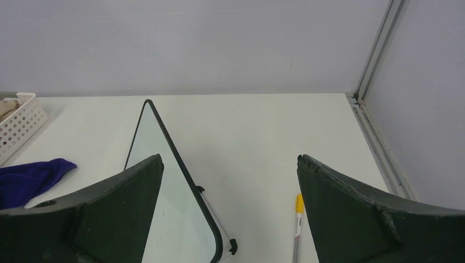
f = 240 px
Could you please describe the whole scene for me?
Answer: Two dark gripper fingers reach over a white surface in front of a plain pale wall. Between them is a white panel with a black edge, and to the right lies a slim white marker with a yellow end. At the left edge there are a dark blue cloth and part of a white basket.
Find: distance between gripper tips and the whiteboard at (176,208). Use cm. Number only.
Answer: 18.2
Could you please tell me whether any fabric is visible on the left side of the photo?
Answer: Yes, there is a piece of fabric on the left side.
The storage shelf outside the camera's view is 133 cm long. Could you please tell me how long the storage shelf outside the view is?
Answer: 133 cm
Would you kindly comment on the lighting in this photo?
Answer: The lighting is soft and slightly dim, but the main objects are still easy to see.
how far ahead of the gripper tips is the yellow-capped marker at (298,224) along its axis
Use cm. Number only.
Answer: 5.9
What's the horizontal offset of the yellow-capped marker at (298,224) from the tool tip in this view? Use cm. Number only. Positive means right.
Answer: 12.2
